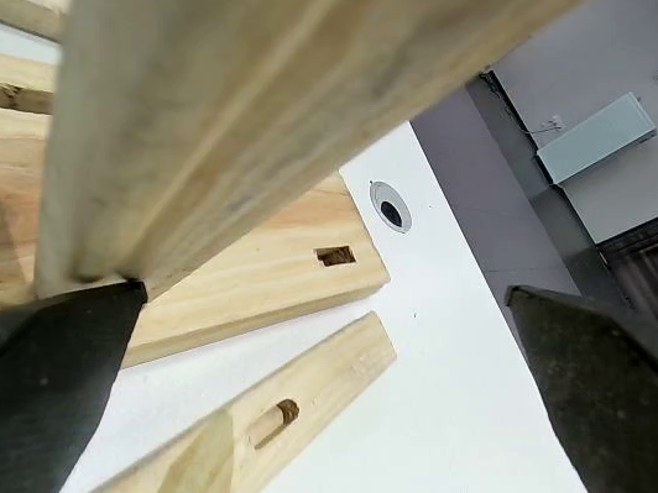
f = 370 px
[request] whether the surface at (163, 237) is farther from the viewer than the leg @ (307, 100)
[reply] yes
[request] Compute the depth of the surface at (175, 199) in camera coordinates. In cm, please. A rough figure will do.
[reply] 7
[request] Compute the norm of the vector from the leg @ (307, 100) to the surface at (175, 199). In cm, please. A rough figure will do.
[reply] 3
